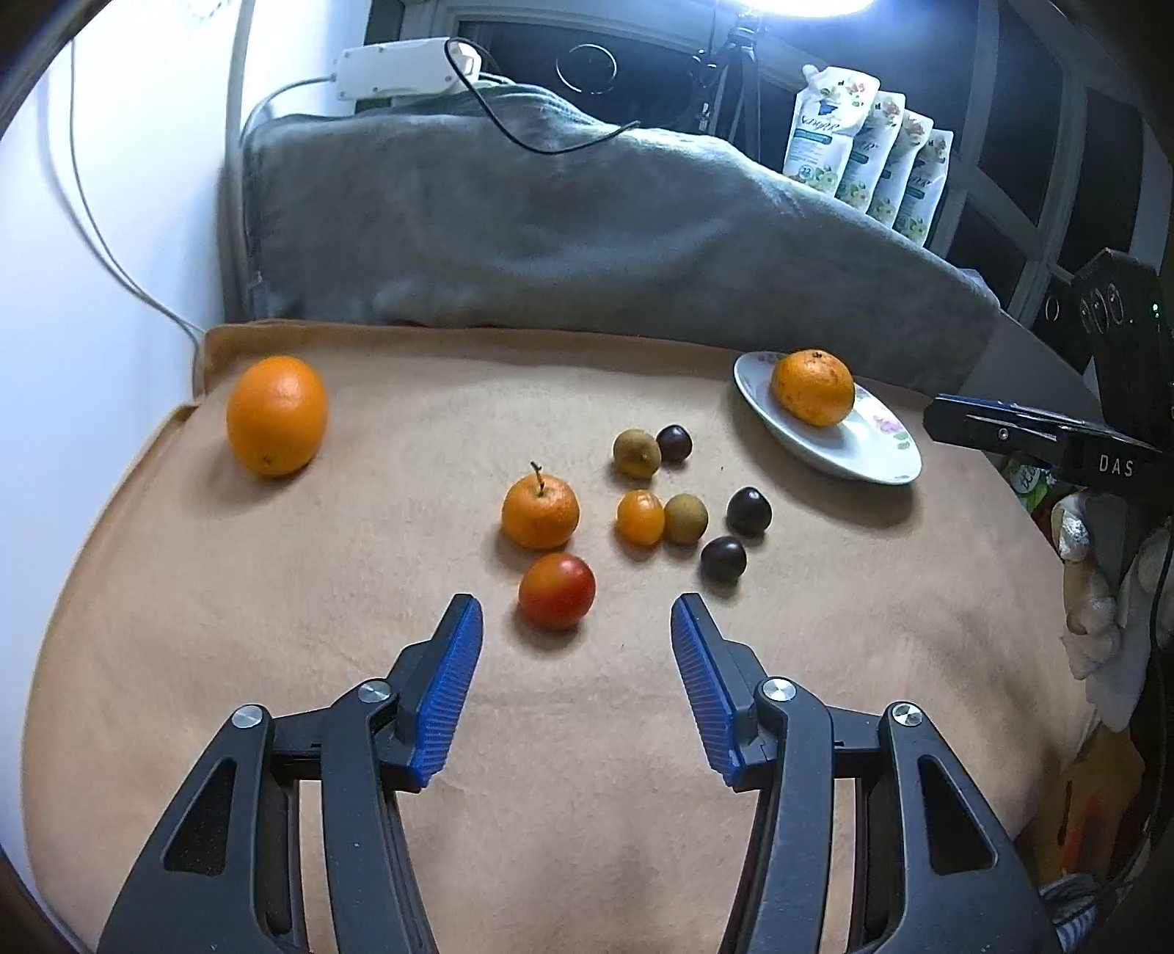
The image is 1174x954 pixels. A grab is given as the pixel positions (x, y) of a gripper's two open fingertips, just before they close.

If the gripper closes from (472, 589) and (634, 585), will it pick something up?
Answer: Yes

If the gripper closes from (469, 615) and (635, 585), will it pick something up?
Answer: Yes

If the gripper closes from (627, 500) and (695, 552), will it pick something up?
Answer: No

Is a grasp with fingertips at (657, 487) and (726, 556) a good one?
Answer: No

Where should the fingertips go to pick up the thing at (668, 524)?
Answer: [[594, 517], [717, 520]]

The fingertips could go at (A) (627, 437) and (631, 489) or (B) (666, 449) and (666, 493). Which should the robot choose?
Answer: A

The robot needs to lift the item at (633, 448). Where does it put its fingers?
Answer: [[603, 436], [668, 492]]

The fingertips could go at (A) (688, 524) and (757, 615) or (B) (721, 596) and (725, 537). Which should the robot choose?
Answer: B

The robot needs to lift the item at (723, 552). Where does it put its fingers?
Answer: [[714, 604], [727, 529]]

